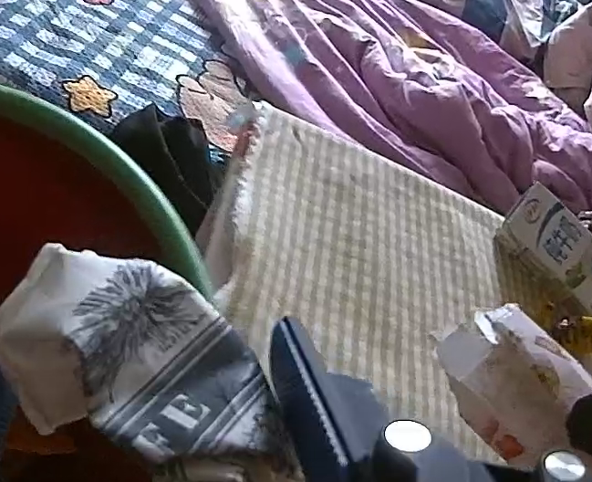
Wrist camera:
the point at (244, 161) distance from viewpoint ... 0.373 m
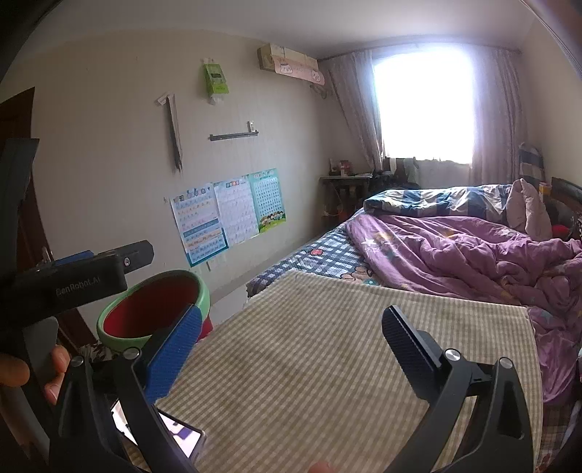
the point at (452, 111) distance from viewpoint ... 1.759 m
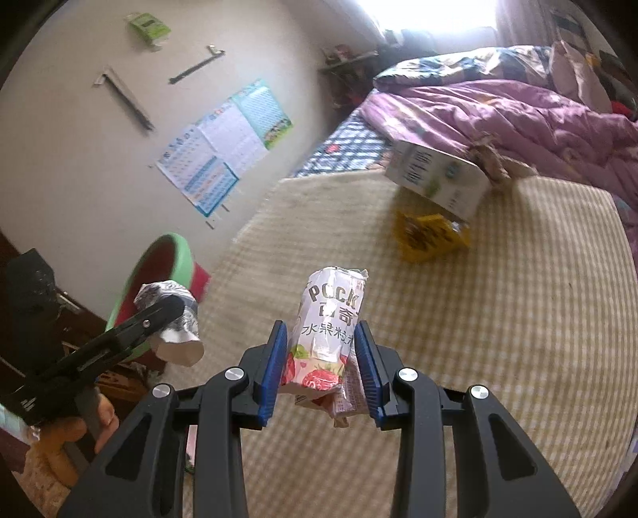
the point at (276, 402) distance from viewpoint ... 0.197 m
